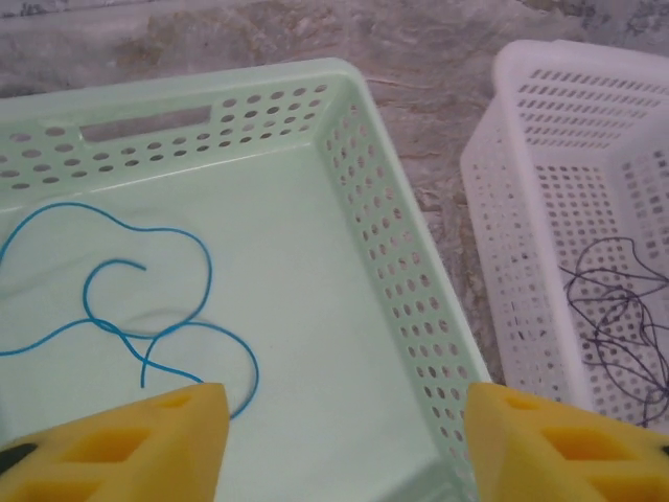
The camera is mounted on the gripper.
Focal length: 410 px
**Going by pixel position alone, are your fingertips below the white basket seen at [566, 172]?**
yes

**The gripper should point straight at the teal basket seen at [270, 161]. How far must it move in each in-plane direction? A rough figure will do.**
6cm to the left, 0cm up

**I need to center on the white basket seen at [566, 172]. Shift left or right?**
right

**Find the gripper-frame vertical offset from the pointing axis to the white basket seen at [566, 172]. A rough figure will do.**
3cm down

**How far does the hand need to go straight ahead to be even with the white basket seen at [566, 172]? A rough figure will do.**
34cm

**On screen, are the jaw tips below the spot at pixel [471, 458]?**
no

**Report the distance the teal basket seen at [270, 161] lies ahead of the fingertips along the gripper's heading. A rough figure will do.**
24cm

